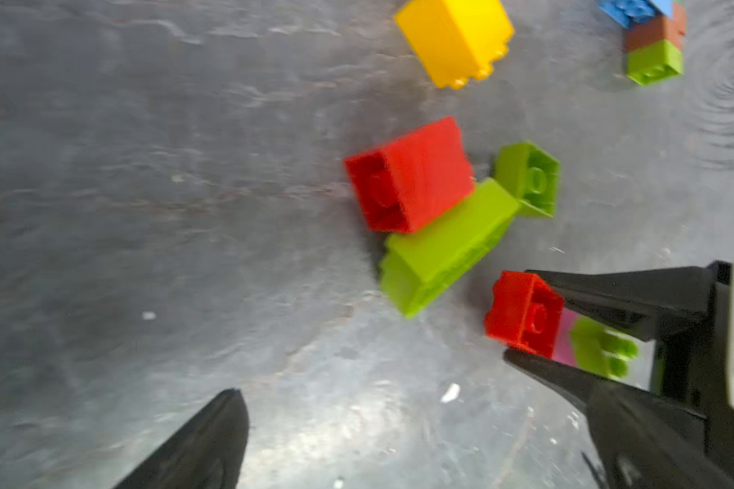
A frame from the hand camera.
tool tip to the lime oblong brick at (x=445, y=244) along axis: 0.063 meters
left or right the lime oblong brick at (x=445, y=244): Right
